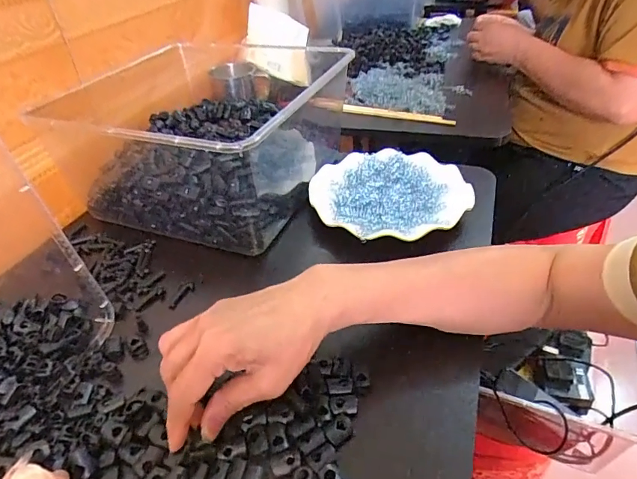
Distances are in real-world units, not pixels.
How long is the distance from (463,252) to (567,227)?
67.7 centimetres

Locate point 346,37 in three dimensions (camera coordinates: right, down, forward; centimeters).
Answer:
(7.2, -52.0, 111.0)

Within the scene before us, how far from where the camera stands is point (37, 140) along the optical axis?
48.7cm

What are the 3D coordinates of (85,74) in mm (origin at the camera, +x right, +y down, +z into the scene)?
(-297, -210, 544)

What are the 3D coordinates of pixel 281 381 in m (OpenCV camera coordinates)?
(-0.026, 0.097, 0.299)

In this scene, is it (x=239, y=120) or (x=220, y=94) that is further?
(x=220, y=94)

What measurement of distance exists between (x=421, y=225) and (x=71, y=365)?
355 mm

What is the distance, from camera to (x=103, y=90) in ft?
1.84

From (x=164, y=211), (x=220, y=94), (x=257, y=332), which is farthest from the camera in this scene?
(x=220, y=94)

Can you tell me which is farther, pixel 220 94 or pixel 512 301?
pixel 220 94

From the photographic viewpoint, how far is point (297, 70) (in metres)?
0.82

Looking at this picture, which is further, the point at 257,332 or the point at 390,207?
the point at 390,207

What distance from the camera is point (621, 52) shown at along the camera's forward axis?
0.69m

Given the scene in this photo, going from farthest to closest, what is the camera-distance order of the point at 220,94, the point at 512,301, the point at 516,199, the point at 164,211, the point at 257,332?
1. the point at 516,199
2. the point at 220,94
3. the point at 164,211
4. the point at 512,301
5. the point at 257,332

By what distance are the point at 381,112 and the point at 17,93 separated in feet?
1.73

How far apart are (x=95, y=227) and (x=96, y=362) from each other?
0.740 feet

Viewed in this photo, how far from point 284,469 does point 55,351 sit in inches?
8.57

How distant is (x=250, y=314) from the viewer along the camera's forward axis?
11.55 inches

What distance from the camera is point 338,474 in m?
0.28

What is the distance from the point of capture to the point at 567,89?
0.78 metres

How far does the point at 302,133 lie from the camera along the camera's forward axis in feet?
2.02

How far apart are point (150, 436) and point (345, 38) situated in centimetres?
105.4

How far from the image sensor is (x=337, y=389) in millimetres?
332
